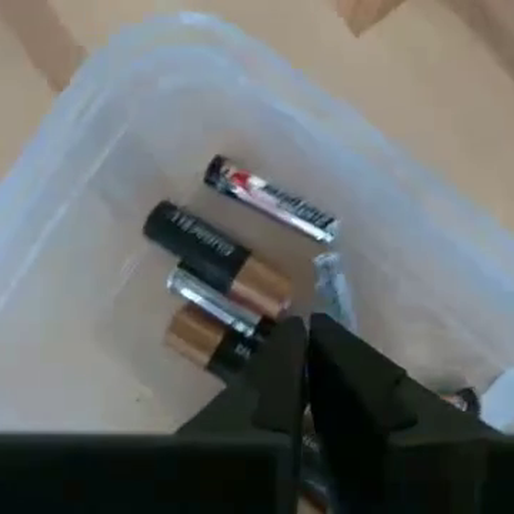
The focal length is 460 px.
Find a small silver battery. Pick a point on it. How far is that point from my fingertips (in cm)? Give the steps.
Where the fingertips would meet: pixel (310, 335), depth ≈ 10.9 cm
Small silver battery: pixel (232, 180), depth ≈ 13.8 cm
Ahead = object depth - fingertip depth = 13.8 - 10.9 = 2.9 cm
Right of the fingertips ≈ -2.1 cm
Down from the fingertips ≈ -4.1 cm
Straight-line distance = √(ahead² + right² + down²) = √(2.9² + (-2.1)² + (-4.1)²) = 5.4 cm
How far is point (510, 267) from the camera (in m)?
0.142
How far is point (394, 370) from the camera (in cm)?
7.4
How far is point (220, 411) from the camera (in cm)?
6.0
